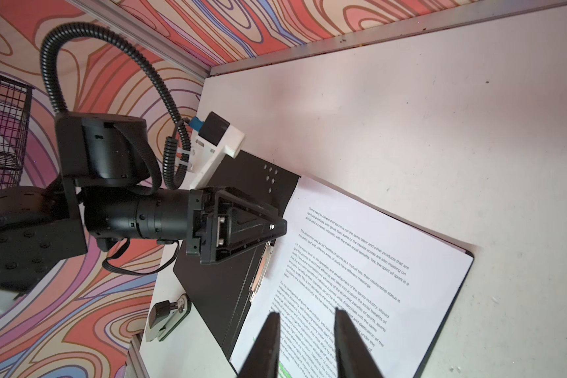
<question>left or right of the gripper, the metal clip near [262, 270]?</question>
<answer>left</answer>
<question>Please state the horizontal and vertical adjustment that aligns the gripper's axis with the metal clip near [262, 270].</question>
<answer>2.3 inches to the left, 6.2 inches down</answer>
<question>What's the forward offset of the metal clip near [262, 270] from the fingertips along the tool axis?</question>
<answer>7.5 inches</answer>
